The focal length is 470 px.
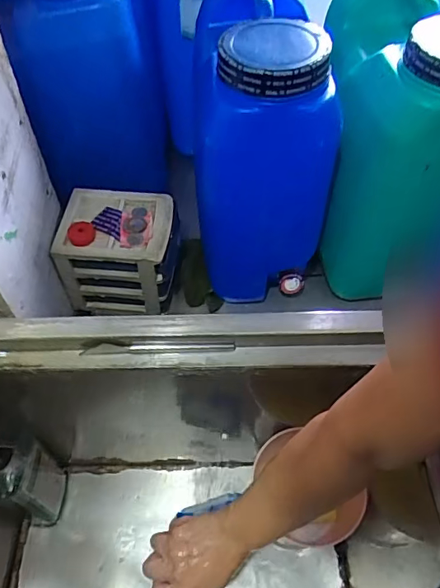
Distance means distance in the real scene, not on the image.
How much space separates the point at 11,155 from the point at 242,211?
0.293 m

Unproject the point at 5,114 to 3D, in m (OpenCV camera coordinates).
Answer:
(-0.246, -0.206, 0.533)

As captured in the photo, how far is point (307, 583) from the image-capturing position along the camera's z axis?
72.2 cm

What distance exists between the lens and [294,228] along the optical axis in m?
0.658

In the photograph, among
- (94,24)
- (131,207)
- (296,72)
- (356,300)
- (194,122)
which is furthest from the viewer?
(194,122)

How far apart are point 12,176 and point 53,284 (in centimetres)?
19.0

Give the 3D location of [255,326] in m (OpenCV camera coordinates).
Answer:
(0.037, 0.035, 0.501)

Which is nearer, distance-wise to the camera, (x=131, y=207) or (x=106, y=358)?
(x=106, y=358)

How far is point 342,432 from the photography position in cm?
39.2

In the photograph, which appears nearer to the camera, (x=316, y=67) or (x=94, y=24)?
(x=316, y=67)

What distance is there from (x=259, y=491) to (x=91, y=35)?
24.44 inches

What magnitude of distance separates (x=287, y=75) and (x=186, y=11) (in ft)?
1.294

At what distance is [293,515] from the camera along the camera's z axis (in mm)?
457

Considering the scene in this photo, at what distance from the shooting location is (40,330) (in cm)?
49.7

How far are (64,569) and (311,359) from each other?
1.763 feet

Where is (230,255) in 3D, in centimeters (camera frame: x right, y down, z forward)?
(1.5, -5.8, 70.8)

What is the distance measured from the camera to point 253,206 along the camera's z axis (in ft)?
2.039

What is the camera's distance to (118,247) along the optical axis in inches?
26.74

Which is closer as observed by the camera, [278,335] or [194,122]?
[278,335]

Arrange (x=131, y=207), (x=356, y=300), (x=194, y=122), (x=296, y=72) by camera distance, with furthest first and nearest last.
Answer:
(x=194, y=122), (x=356, y=300), (x=131, y=207), (x=296, y=72)

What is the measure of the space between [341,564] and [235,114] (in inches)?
26.35

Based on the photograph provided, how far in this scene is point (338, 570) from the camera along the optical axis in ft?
2.394

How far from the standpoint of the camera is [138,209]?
0.727 meters
